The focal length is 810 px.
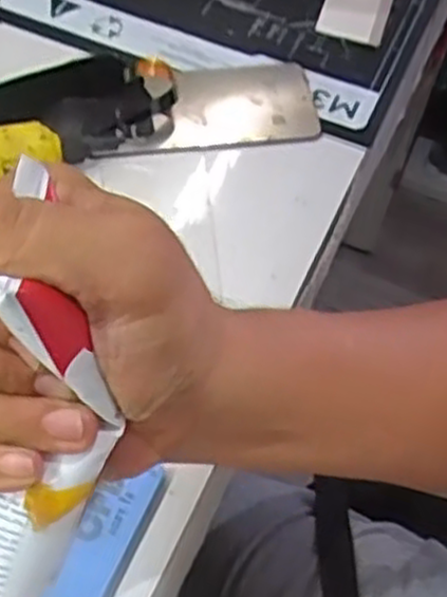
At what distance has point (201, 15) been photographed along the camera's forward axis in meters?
0.631

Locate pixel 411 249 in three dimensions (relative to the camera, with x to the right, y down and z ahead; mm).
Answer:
(338, -85, 1472)

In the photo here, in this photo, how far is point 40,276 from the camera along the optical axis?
201 mm

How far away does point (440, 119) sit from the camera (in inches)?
57.43

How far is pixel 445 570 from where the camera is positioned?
0.508m

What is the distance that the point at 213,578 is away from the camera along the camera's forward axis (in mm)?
567

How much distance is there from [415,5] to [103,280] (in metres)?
0.540

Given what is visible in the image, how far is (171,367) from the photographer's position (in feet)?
0.726

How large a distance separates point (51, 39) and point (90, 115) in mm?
105

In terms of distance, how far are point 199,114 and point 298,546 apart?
31.0 centimetres

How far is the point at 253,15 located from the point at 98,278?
1.561ft

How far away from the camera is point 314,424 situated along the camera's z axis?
302 millimetres

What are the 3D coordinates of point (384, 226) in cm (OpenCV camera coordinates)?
(28.4, -12.5, 145.4)

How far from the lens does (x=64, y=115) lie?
53.4 cm

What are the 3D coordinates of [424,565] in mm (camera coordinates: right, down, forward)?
(129, 172, 509)

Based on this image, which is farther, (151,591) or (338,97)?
(338,97)

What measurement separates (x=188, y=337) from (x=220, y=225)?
0.971ft

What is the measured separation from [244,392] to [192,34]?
405 millimetres

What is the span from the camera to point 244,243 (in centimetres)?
50.9
